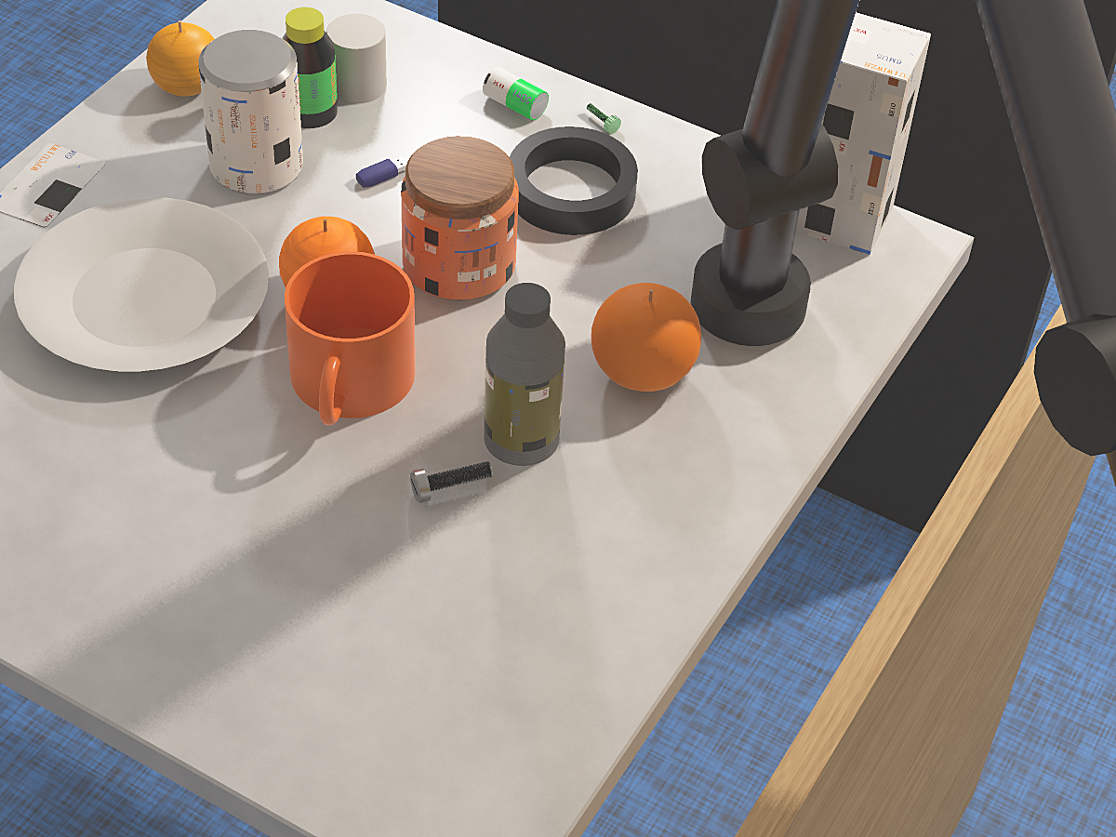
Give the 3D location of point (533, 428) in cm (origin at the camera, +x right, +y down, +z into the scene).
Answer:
(-1.7, 0.7, 139.4)

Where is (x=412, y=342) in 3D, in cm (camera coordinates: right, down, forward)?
(-10.3, -5.4, 143.9)

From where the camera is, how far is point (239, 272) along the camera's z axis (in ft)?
4.993

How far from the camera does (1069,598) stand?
2.268 metres

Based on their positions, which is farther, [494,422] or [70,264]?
[70,264]

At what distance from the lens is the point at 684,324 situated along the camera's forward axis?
1.432 metres

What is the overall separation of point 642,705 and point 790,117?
40.2 cm

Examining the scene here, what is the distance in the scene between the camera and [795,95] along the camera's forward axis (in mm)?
1340

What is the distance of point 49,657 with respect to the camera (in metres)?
1.294

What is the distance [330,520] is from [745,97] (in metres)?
0.841

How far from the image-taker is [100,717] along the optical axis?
126.7 cm

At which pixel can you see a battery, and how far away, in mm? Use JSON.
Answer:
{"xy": [515, 93], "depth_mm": 1664}

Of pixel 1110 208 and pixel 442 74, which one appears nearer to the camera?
pixel 1110 208

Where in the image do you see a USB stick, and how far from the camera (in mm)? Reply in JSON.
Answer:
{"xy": [380, 171], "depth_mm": 1609}

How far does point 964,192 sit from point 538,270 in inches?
23.43

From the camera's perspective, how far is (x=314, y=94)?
1.632m

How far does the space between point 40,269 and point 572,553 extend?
46.5cm

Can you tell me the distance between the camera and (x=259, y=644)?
4.293 ft

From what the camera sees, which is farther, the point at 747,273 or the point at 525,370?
the point at 747,273
